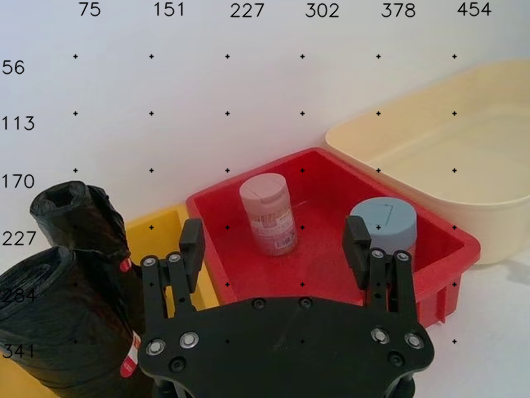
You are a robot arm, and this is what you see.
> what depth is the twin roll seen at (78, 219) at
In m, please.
0.232 meters
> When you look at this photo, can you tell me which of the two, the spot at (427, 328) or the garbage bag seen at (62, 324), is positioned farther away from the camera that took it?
the spot at (427, 328)
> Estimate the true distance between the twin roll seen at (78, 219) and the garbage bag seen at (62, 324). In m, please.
0.097 meters
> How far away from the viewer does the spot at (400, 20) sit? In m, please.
0.460 meters
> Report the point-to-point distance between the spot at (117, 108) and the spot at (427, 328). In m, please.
0.355 meters
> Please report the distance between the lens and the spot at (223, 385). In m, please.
0.091 meters
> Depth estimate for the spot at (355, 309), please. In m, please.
0.114 meters
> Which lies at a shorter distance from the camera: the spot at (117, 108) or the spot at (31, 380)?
the spot at (31, 380)
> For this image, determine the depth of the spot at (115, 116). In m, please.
0.333 meters
